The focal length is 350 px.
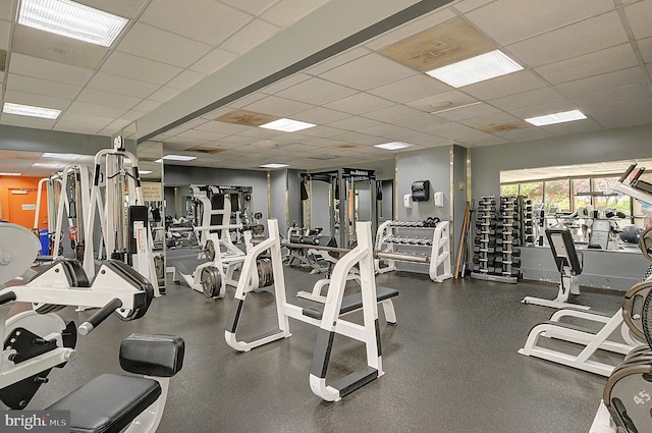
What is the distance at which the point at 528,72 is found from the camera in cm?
324

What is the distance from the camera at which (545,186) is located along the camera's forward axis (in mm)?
8312

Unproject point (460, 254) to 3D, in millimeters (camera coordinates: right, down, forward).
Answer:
(2587, 723, 6789)

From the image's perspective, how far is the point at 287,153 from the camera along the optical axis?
25.3 feet

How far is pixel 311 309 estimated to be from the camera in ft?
10.5

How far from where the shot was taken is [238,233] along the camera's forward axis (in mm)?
7250

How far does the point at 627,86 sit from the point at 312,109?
10.9ft

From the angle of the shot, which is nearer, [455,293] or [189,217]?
[455,293]

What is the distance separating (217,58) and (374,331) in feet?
9.45

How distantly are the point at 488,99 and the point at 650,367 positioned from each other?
311 cm

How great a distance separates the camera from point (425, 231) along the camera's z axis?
23.8 ft

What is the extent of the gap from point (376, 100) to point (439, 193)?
11.4 ft

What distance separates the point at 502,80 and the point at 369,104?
1405 mm

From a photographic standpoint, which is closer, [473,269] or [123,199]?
[123,199]

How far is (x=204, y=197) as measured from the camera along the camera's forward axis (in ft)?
20.7

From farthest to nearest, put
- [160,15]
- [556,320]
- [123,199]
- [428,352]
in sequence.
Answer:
[123,199]
[556,320]
[428,352]
[160,15]

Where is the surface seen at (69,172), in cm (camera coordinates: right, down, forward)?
(-374, -64, 516)

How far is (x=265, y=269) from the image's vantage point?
508 centimetres

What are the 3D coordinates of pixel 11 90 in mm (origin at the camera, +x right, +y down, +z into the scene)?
(-3548, -1426, 3998)

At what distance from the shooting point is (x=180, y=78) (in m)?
3.86

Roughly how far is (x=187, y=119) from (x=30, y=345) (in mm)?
3115

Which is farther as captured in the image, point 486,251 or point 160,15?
point 486,251

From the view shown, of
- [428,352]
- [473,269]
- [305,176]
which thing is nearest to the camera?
[428,352]
